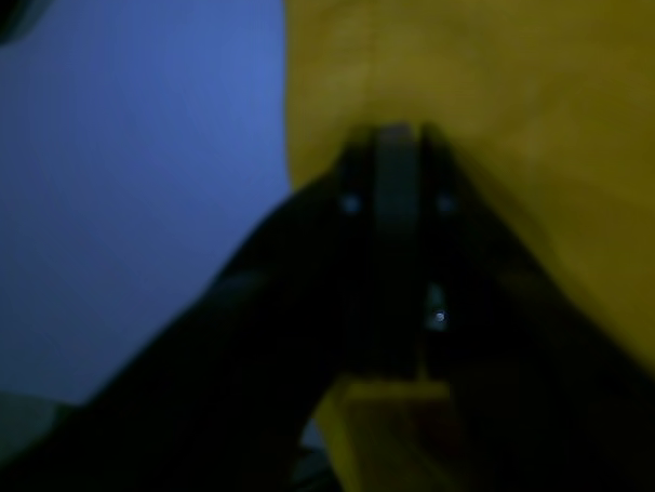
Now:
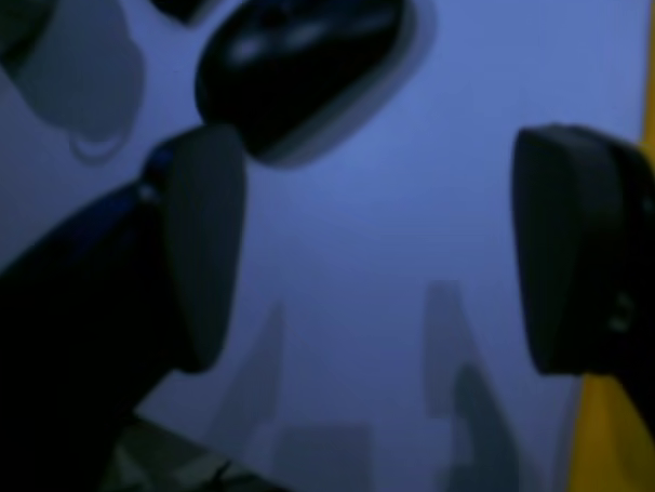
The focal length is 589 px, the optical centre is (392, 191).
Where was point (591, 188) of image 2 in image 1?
moved
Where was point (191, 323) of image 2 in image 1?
on the gripper
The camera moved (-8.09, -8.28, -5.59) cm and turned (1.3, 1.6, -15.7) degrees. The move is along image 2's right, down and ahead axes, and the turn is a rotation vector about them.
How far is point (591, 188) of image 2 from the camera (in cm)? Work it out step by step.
Same point in image 1: it moved, so can't triangulate
Depth ≈ 8.1 cm
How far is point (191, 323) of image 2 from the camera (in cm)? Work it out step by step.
Same point in image 1: it moves with the camera, so can't triangulate
Depth ≈ 8.9 cm
